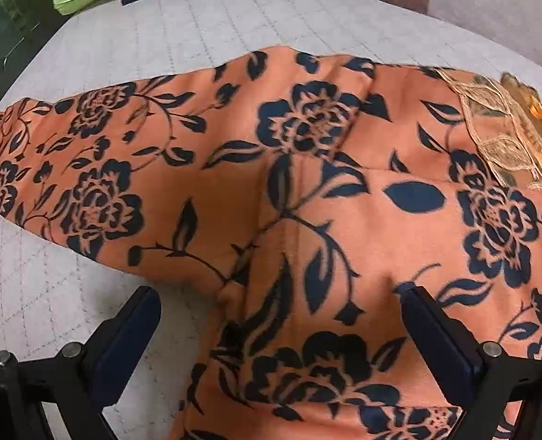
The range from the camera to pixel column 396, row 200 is 12.9 centimetres.
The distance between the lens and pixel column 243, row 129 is 15.6 centimetres.
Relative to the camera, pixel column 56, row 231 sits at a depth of 15.9 centimetres.
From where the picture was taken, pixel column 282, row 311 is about 11.8 centimetres away.
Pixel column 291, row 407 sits 10.5 centimetres from the camera.
